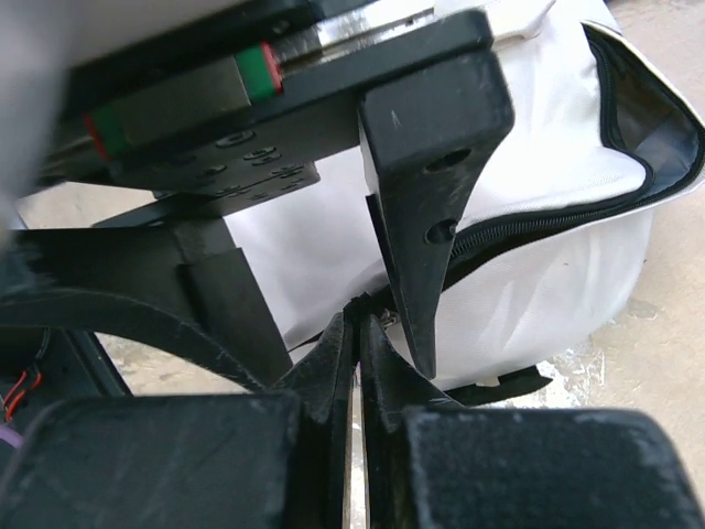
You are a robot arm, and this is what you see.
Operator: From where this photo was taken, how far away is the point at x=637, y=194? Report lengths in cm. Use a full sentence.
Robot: In this image, the depth of the point at x=637, y=194 is roughly 21.7 cm.
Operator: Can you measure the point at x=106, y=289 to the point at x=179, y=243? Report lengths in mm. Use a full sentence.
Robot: As the crow flies, the point at x=106, y=289 to the point at x=179, y=243 is 33 mm.
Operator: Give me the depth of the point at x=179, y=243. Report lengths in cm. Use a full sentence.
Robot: The estimated depth of the point at x=179, y=243 from the camera is 11.5 cm.
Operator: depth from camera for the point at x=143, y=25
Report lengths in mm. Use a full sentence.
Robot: Relative to the camera, the point at x=143, y=25 sits at a depth of 57 mm.
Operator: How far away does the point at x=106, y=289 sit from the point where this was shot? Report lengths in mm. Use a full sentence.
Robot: The camera sees the point at x=106, y=289 at a depth of 84 mm.
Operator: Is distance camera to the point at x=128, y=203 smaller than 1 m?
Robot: yes
